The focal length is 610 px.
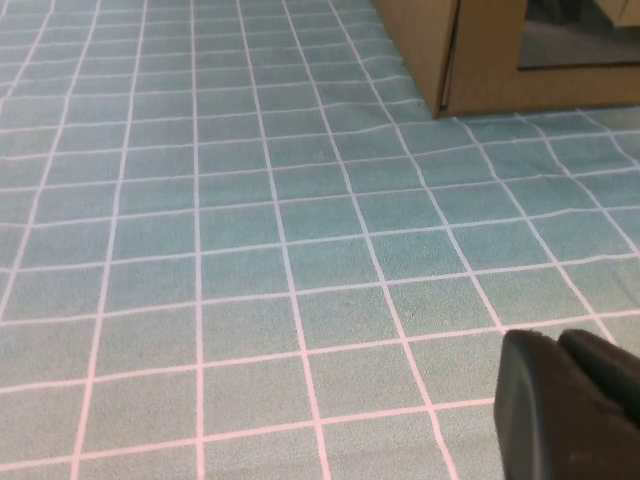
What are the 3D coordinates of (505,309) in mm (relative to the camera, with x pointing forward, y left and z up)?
(312, -94, -33)

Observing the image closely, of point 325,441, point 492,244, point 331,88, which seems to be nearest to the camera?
point 325,441

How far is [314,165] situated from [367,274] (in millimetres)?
115

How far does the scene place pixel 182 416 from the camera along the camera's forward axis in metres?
0.268

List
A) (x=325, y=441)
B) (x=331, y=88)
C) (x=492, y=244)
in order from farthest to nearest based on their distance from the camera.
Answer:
1. (x=331, y=88)
2. (x=492, y=244)
3. (x=325, y=441)

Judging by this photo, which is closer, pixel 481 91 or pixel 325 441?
pixel 325 441

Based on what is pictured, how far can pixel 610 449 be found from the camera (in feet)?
0.253

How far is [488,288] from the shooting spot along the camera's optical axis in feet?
1.063

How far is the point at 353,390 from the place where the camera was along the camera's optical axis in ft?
0.905

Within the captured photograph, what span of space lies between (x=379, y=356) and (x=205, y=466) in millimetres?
93

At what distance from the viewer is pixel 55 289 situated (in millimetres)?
331

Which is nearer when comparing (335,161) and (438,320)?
(438,320)

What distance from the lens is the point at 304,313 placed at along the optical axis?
313 mm

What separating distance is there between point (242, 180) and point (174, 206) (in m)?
0.049

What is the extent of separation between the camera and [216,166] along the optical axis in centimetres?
42.1

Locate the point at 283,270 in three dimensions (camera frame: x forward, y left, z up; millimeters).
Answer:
(339, 22, -14)

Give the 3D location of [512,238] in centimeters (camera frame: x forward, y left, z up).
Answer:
(35.5, -11.1, 0.4)

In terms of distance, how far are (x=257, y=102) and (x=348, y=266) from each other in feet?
0.688

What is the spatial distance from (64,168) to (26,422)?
0.688 ft

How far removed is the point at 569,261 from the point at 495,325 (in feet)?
0.227

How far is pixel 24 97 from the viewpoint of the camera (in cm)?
50.8

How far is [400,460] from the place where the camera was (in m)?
0.250
